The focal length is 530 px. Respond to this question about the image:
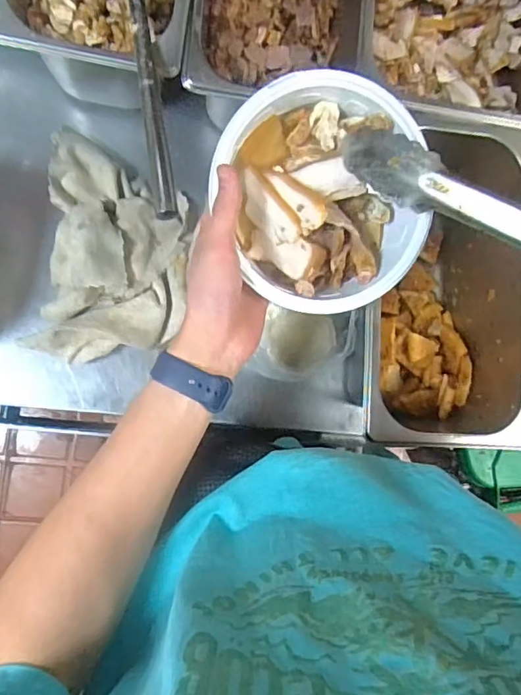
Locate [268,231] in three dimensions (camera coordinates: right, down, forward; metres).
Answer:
(0.006, -0.089, 0.404)

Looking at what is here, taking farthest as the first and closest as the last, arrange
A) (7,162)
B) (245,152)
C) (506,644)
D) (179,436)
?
(7,162) > (245,152) > (179,436) > (506,644)

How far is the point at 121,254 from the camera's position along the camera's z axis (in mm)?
558

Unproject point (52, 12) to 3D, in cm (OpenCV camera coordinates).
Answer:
(-19.7, -31.6, 49.6)

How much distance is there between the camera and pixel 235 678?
248 mm

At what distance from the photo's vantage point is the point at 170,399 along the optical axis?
0.364 meters

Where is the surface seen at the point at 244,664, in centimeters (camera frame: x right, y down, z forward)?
(-0.8, 15.6, 25.8)

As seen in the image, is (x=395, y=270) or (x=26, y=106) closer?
(x=395, y=270)

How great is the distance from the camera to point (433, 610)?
0.284 m

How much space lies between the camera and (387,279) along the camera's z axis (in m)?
0.411

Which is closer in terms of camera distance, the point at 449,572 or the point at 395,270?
the point at 449,572

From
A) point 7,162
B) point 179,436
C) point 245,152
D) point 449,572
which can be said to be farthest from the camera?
point 7,162

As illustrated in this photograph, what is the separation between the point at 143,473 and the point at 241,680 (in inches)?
5.76

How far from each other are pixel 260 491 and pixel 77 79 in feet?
1.540

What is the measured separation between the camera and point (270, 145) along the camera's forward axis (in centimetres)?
40.9

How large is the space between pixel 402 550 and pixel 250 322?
18.8cm

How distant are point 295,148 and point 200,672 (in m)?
0.348

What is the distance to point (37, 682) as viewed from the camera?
0.955 ft

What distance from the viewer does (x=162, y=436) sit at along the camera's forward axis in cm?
36.0

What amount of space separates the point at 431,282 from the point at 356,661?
48.8cm

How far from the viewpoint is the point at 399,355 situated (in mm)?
593

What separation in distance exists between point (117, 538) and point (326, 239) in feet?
0.866

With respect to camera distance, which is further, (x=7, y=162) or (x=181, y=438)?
(x=7, y=162)
